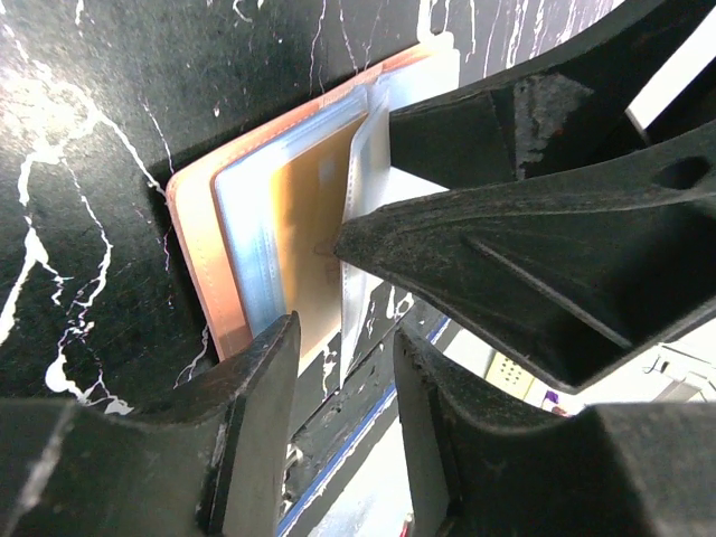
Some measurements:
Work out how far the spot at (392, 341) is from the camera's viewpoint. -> 12 in
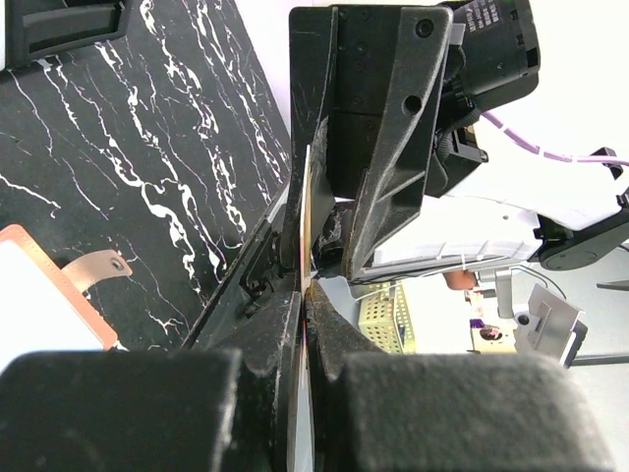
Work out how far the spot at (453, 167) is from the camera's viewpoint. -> 12 in
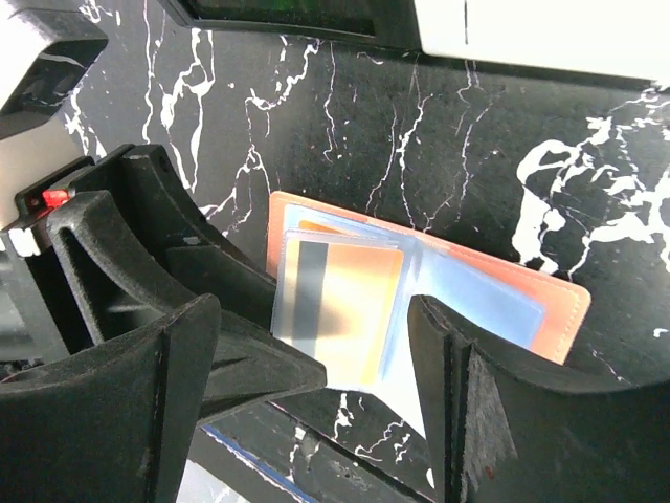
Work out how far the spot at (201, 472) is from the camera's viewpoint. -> 15 in
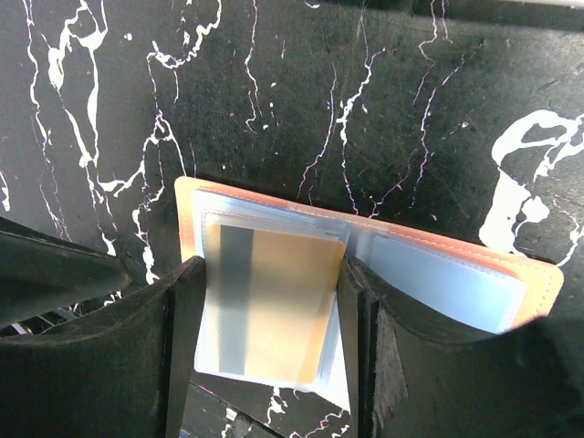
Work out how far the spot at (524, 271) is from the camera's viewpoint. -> 5 in
